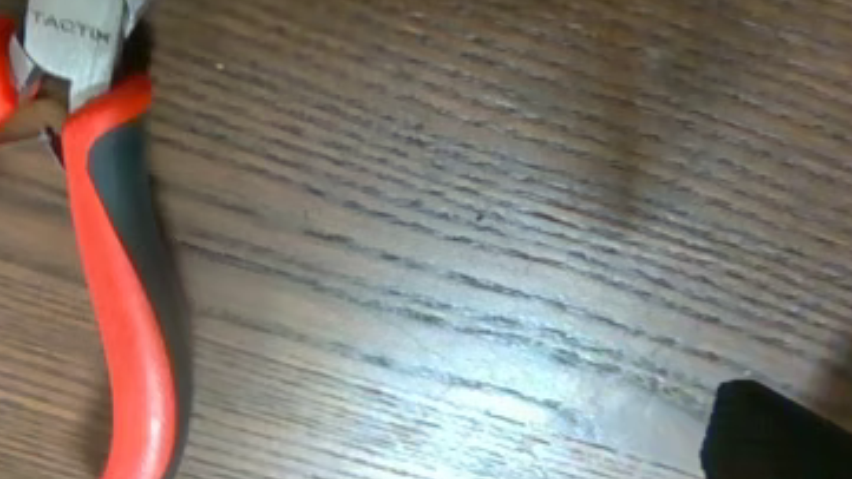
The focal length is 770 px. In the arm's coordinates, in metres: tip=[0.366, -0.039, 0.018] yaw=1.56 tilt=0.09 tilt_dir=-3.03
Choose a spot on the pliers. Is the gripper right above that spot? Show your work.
Pliers: at (86, 10)
Where the gripper would land: (335, 296)
Error right in the picture ≈ -0.033 m
Error up in the picture ≈ 0.048 m
Picture right, in the arm's axes = (cos(yaw), sin(yaw)) = (cos(1.56), sin(1.56)) = (0.011, 1.000)
Picture up, in the arm's axes = (-sin(yaw), cos(yaw)) = (-1.000, 0.011)
Move = error right × picture right + error up × picture up = -0.033 × (0.011, 1.000) + 0.048 × (-1.000, 0.011) = (-0.048, -0.032) m
Target = tip + move = (0.366, -0.039) + (-0.048, -0.032) = (0.318, -0.071) m
Length of the move = √((-0.048)² + (-0.032)²) = 0.058 m
Lined up (within 0.02 m)? 0.058 ≥ 0.02, so no
